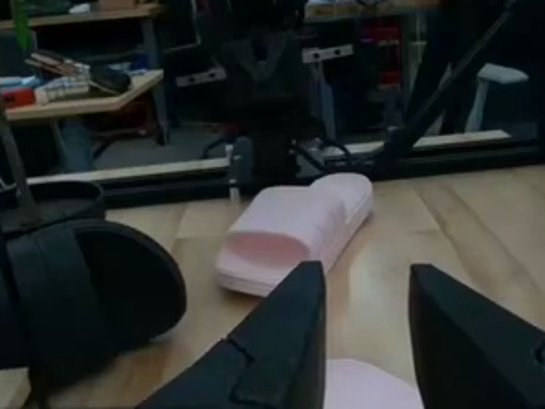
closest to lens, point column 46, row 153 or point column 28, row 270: Point column 28, row 270
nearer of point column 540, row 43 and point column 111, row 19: Point column 540, row 43
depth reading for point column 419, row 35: 281 cm
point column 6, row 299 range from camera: 39 cm
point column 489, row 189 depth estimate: 70 cm
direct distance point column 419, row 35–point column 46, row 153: 179 cm
